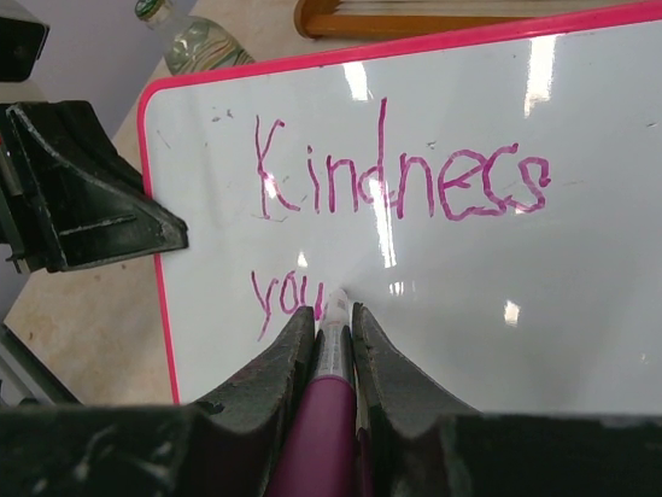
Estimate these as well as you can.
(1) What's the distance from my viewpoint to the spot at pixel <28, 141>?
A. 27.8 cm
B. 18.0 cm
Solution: A
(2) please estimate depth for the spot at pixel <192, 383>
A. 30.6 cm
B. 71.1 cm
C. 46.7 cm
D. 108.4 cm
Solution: A
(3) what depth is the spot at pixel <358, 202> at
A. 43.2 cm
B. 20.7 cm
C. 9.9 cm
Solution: B
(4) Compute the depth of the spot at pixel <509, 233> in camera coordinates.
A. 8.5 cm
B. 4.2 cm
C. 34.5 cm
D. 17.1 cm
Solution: D
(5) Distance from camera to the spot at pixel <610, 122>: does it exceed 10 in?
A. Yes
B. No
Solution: B
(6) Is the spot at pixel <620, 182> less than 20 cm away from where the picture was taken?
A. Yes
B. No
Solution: A
